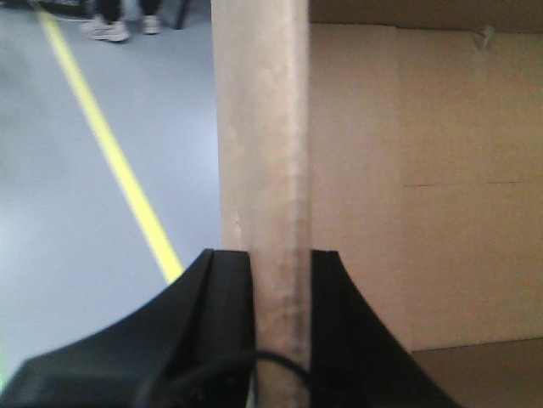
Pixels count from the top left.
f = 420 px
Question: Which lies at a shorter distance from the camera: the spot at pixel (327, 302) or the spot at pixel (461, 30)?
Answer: the spot at pixel (327, 302)

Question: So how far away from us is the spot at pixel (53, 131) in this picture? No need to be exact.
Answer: approximately 172 cm

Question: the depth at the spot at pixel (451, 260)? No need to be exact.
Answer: approximately 34 cm

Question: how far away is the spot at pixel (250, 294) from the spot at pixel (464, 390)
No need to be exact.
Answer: approximately 27 cm

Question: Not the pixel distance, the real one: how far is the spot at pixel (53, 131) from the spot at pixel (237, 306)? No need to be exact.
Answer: approximately 185 cm

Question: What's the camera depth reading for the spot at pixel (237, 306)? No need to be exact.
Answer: approximately 9 cm

